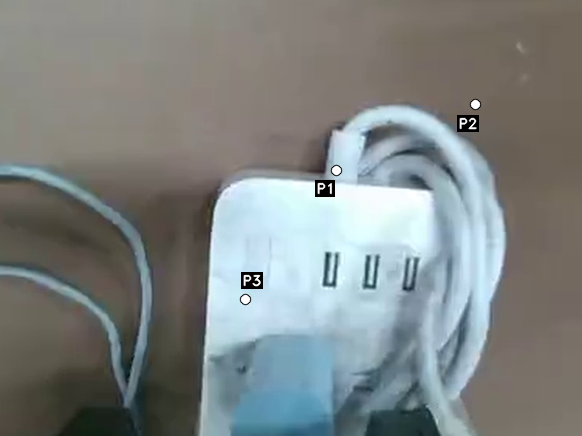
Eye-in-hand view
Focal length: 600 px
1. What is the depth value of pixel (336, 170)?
roughly 203 millimeters
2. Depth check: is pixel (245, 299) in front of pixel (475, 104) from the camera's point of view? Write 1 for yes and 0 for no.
1
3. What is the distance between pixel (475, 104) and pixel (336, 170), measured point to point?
roughly 80 millimeters
